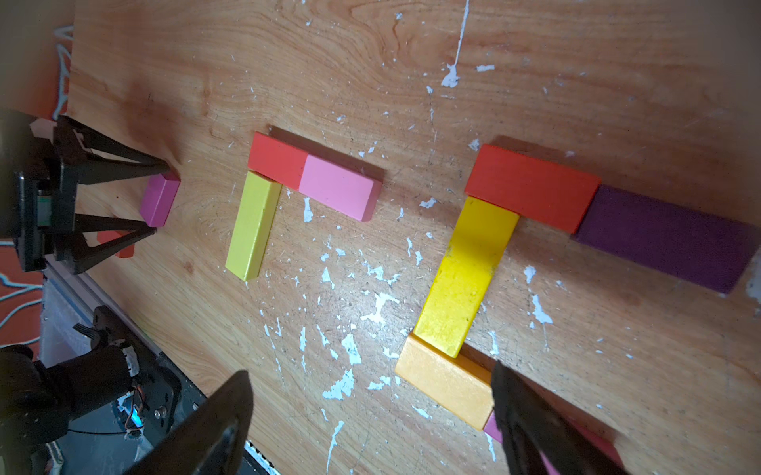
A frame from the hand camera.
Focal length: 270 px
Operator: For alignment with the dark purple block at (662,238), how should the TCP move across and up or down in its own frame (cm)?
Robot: 13.3 right / 3.1 up
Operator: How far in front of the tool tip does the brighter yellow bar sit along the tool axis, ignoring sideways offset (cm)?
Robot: 6.9
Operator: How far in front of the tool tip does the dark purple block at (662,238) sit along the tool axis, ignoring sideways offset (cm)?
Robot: 4.7
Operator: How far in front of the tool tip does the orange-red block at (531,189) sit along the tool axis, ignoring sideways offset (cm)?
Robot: 7.6
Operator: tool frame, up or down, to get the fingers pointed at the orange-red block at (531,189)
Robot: up
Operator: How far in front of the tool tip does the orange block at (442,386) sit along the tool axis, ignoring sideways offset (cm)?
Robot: 4.8
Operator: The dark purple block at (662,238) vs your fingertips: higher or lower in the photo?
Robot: higher
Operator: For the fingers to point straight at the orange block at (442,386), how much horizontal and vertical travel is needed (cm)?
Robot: 4.3 right / 6.9 down
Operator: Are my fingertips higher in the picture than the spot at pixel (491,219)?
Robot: no
